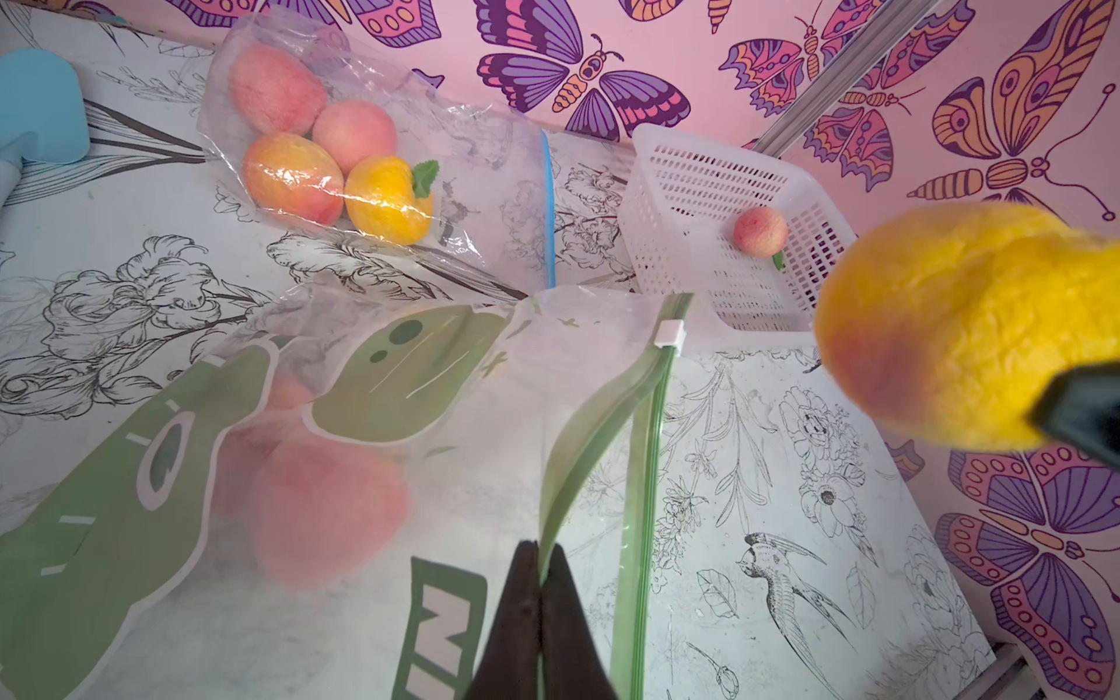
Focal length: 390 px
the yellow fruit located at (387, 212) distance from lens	32.1 cm
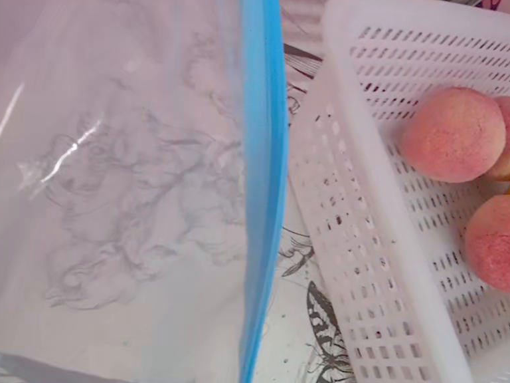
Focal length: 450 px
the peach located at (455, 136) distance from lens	33.3 cm
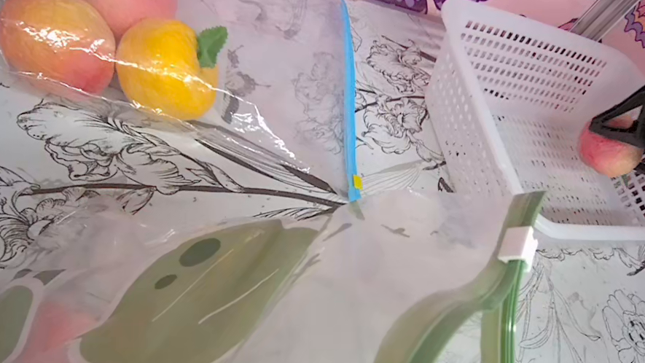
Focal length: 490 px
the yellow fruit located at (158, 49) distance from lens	34.7 cm
